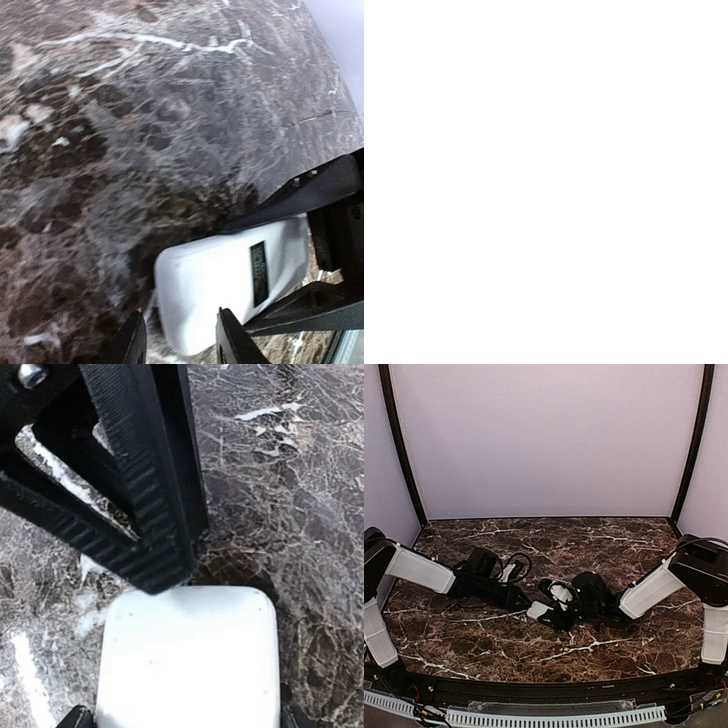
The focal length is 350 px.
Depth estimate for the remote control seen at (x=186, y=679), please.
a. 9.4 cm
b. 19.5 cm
a. 9.4 cm
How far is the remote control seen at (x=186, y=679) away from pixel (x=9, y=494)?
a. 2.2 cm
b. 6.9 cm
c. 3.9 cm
b. 6.9 cm
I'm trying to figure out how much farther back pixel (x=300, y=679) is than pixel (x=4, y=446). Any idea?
2.4 cm
